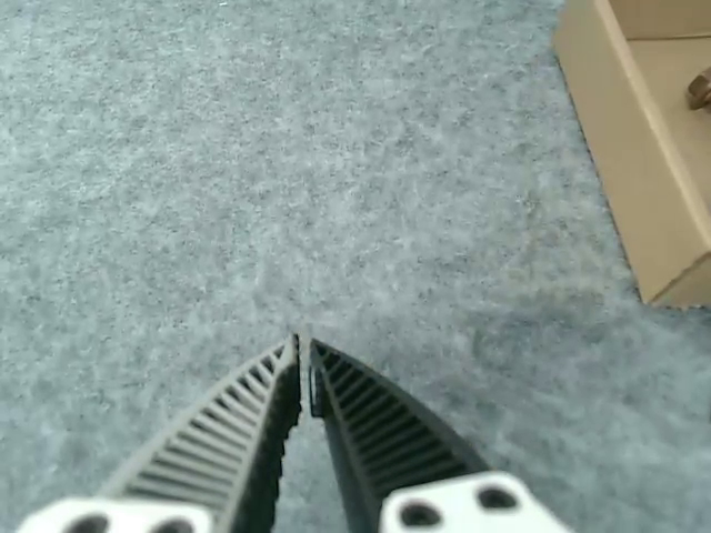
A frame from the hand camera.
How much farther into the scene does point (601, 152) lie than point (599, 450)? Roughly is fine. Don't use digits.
Forty-two millimetres
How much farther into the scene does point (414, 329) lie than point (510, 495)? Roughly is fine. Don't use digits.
Eighty-nine millimetres
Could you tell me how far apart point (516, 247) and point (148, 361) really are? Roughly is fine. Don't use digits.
One hundred thirty-one millimetres
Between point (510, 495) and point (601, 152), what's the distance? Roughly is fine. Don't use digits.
One hundred fifty-eight millimetres
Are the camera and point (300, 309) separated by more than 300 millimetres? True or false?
False
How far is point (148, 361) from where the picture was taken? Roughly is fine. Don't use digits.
One hundred sixty-four millimetres
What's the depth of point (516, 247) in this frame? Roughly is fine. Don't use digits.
One hundred seventy-seven millimetres
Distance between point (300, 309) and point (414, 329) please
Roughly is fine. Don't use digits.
Thirty-nine millimetres
